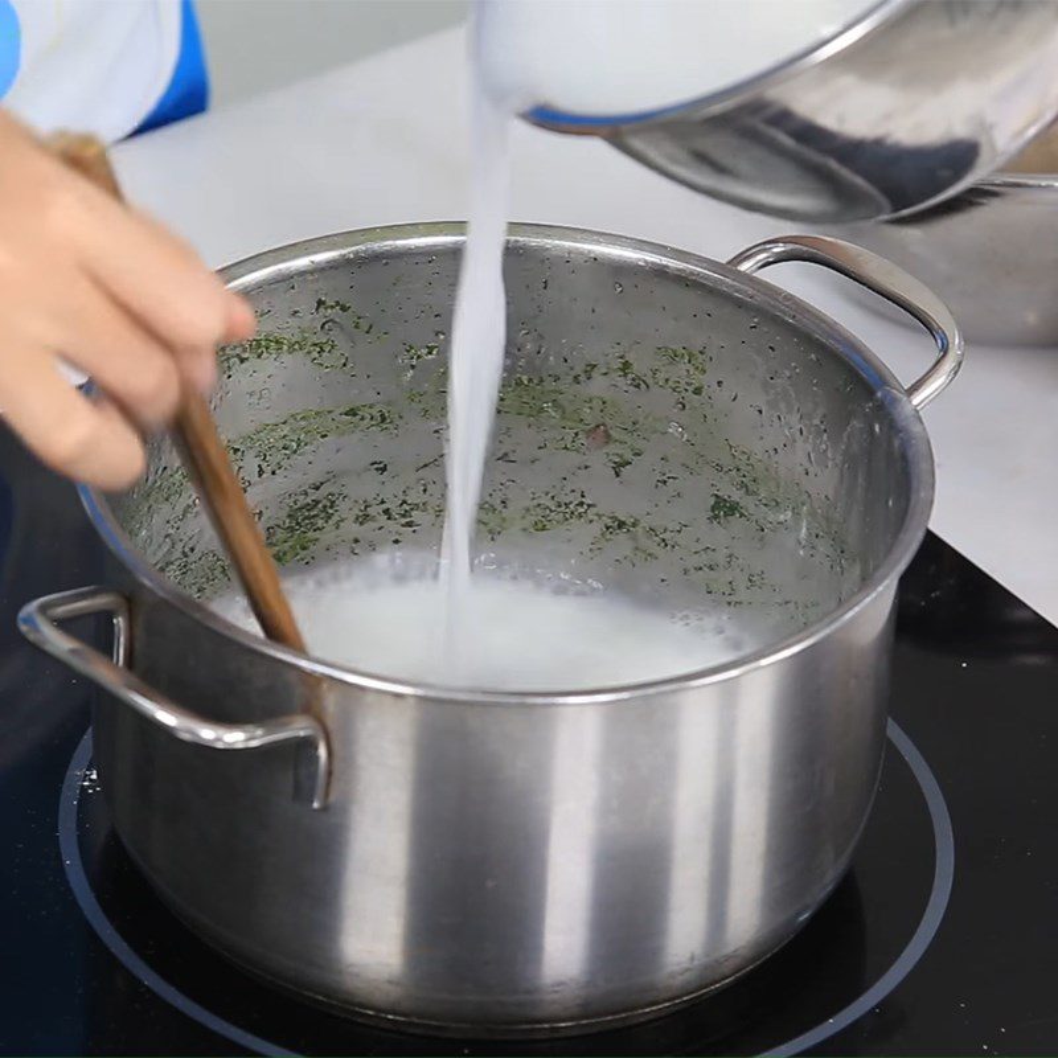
Which of the point at x=533, y=583 and the point at x=246, y=825 is at the greater distance from the camera? Tell me briefly.
Looks like the point at x=533, y=583.

Can you estimate how far the stainless steel pot at pixel x=516, y=780 is from the wooden spoon at pixel x=206, y=450? Tell me briefly.
I get 129mm.

Which of the point at x=76, y=319 or the point at x=24, y=467 is the shorter distance from the camera? Tell me briefly.
The point at x=76, y=319, I think.

Compute the norm of the vector from the point at x=246, y=825 to the point at x=76, y=319. Tell me briefly.
Looks like 160mm.

What's the camera's distance to the wooden spoon? Tell me briefly.
About 804mm from the camera.

the depth at the stainless steel pot at pixel x=516, y=780? Tell me briefly.
773mm from the camera.

